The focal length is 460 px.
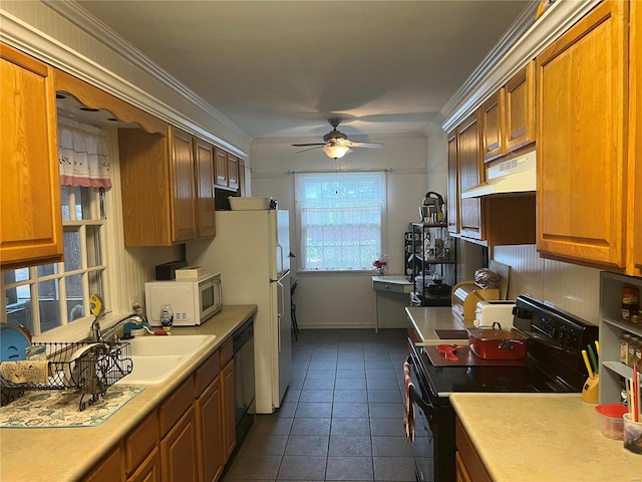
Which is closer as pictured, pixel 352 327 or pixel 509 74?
pixel 509 74

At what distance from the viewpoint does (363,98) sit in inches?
162

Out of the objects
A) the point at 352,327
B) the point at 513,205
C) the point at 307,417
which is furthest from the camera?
the point at 352,327

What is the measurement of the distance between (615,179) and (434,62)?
2224 millimetres

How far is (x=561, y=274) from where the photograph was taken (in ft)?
7.57

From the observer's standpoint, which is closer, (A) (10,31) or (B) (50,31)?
(A) (10,31)

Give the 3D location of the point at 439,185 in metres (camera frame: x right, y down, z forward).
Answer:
(1.38, -0.65, 5.36)

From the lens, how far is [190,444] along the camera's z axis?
7.54 feet

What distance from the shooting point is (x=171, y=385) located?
6.47 feet

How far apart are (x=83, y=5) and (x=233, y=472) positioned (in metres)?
2.73

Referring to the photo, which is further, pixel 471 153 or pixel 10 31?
pixel 471 153

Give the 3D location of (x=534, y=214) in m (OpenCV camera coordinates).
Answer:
(1.18, -0.15, 2.56)

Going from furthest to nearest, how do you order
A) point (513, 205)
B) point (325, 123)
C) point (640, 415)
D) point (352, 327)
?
point (352, 327)
point (325, 123)
point (513, 205)
point (640, 415)

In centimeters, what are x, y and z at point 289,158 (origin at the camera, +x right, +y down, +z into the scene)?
(-43, -113, 629)

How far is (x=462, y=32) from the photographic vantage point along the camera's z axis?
2.66 m

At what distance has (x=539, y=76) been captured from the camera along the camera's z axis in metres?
1.71

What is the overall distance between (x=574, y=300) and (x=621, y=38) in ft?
4.38

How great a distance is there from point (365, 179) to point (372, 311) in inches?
71.1

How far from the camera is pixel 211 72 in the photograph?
326cm

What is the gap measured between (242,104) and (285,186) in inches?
85.5

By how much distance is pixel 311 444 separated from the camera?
3205 mm

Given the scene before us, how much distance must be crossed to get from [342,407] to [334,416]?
181 millimetres

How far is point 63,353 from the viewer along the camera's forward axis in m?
2.21
